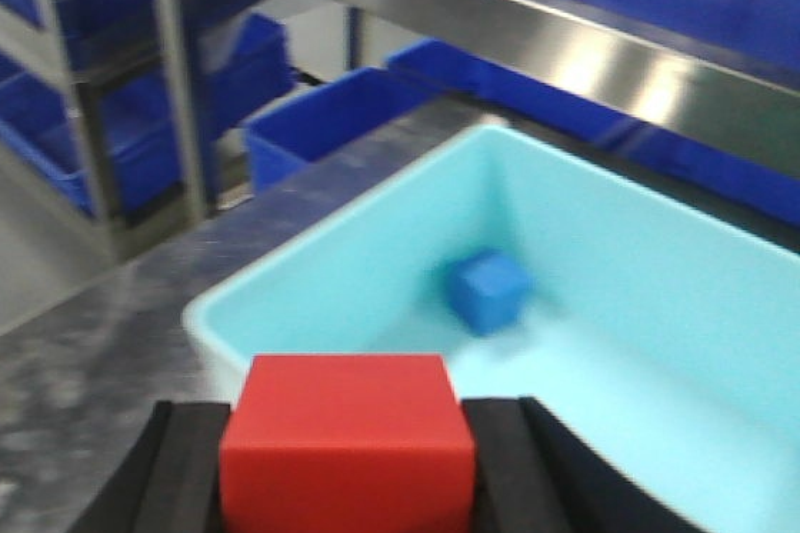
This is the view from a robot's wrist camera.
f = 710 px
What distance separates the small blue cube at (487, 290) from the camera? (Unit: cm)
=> 41.6 centimeters
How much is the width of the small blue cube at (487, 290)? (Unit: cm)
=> 5.2 centimeters
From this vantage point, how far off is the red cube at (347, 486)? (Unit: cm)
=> 9.2 centimeters
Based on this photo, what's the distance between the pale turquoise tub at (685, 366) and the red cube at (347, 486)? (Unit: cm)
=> 37.2 centimeters
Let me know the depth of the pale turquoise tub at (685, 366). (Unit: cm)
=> 40.7 centimeters
